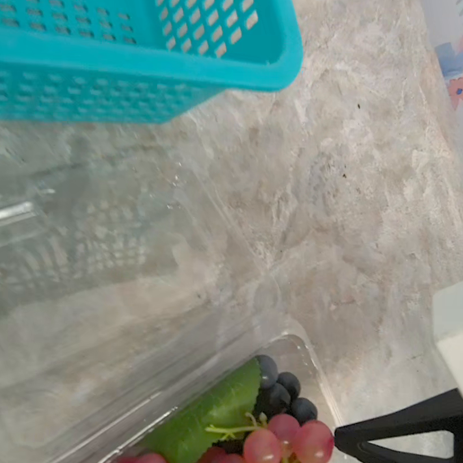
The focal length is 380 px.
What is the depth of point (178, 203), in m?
0.272
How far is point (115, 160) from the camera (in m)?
0.253
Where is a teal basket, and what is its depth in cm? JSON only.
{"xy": [82, 24], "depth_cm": 25.4}
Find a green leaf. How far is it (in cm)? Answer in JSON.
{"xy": [181, 441], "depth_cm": 18.0}
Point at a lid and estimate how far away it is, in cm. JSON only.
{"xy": [86, 269], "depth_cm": 23.2}
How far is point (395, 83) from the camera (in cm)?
45.6
